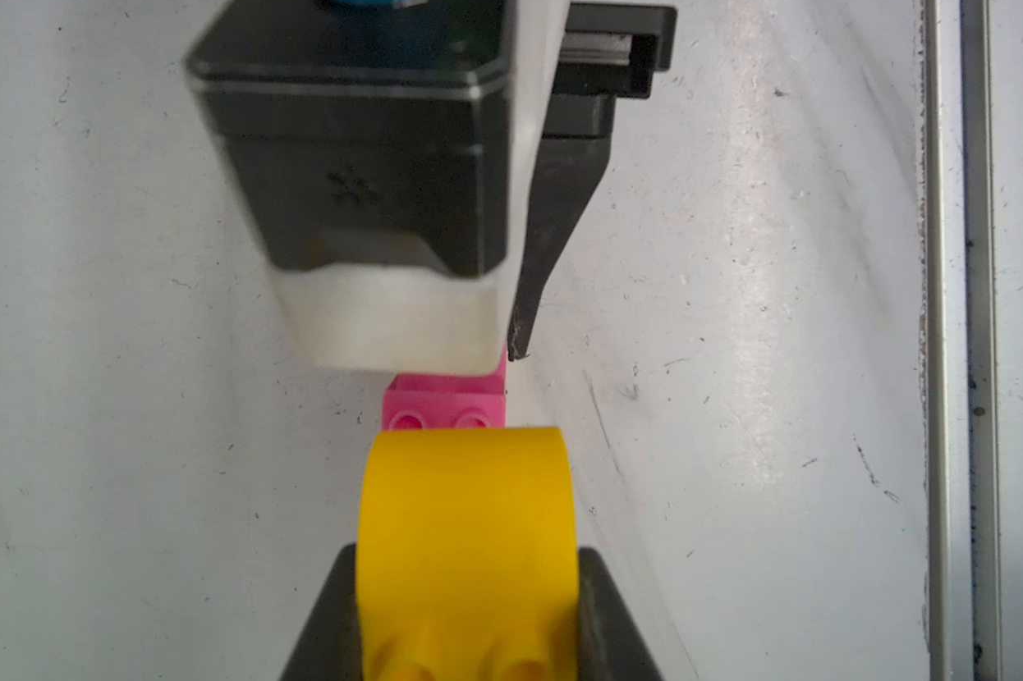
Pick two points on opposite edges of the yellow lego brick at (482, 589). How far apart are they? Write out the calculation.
Real size ≈ 3.2 cm
Edges: (357, 589), (577, 589)
Size in the image = 577 - 357 = 220 px
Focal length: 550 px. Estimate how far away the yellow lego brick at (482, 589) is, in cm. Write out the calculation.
Distance = focal length × real size / size in the image = 550 × 3.2 / 220 = 8.0 cm
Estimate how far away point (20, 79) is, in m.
0.225
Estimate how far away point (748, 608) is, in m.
0.208
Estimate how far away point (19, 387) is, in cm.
22.5
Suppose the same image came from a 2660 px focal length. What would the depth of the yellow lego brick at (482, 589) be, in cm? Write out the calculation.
Distance = focal length × real size / size in the image = 2660 × 3.2 / 220 = 38.7 cm
